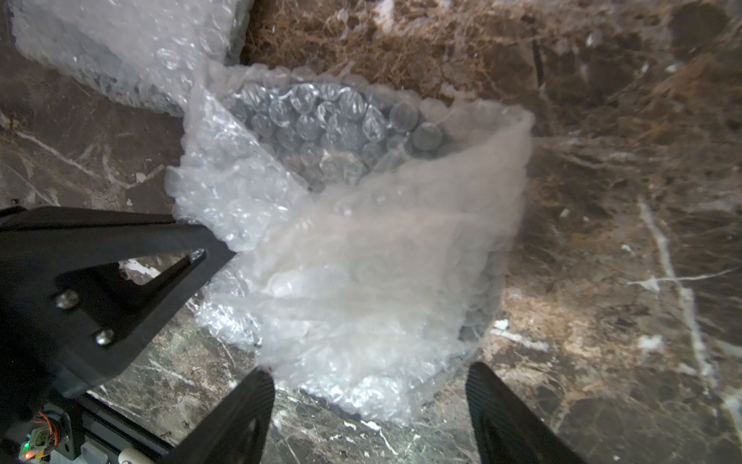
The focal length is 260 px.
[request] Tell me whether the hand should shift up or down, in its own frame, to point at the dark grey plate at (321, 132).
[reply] Up.
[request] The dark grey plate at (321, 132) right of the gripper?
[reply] Nope.
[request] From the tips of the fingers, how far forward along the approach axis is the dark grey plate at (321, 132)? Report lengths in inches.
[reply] Roughly 1.6 in.
